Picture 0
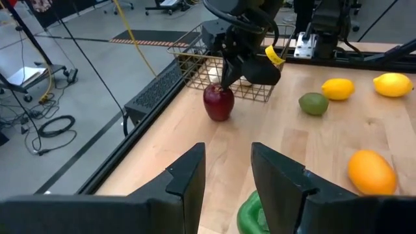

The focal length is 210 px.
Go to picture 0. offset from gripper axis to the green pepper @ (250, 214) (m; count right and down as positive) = [+0.040, +0.146]
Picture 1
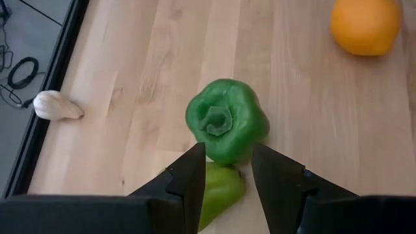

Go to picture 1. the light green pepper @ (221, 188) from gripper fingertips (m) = 0.108
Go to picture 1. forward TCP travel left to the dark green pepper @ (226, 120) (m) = 0.076
